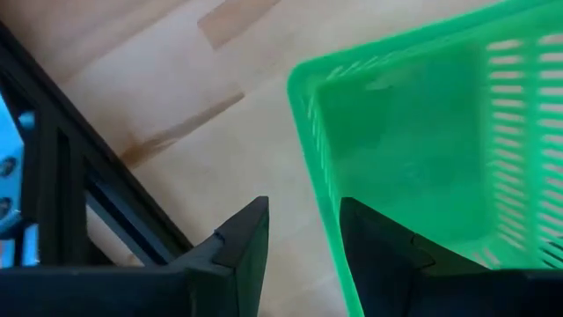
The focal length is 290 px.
How far are the pincers' tips from the green basket near (427, 108) in inches? Answer: My estimate: 4.1 inches.
